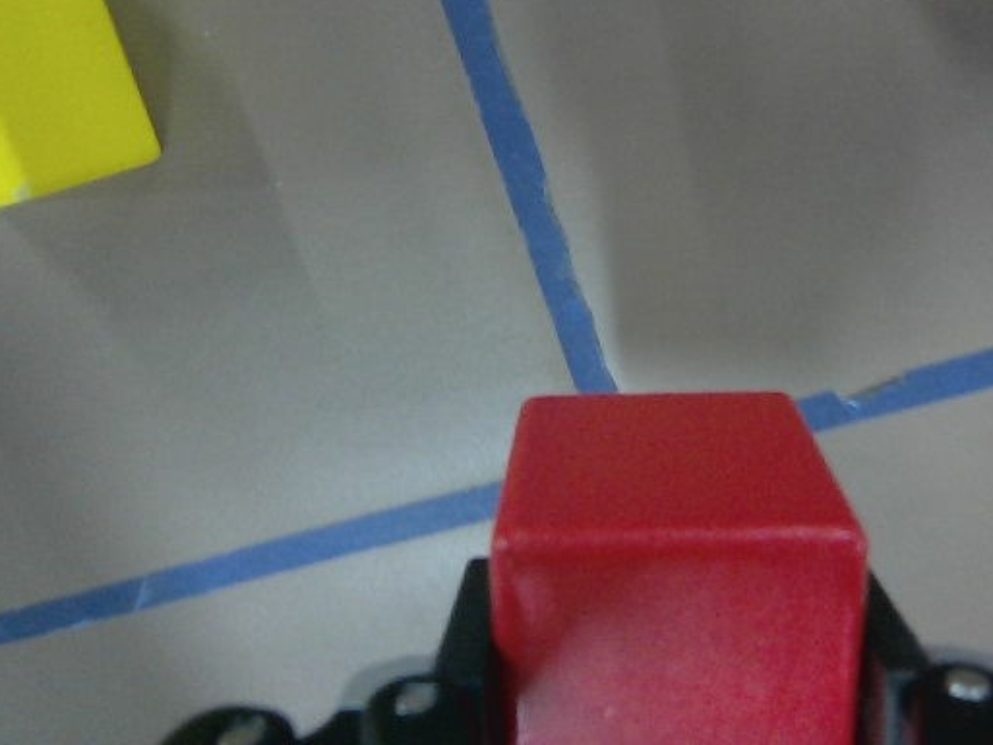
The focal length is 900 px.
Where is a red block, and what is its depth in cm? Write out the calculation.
Position in the image: (680, 560)
Edge pixels: (490, 569), (866, 569)
Size in pixels = 866 − 490 = 376 px
Actual size ≈ 5.0 cm
Distance = focal length × actual size ÷ size in pixels = 900 × 5.0 ÷ 376 = 12.0 cm
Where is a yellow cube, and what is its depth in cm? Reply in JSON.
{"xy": [60, 120], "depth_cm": 17.3}
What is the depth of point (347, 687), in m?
0.249
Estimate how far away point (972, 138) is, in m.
0.195
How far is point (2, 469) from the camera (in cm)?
23.7
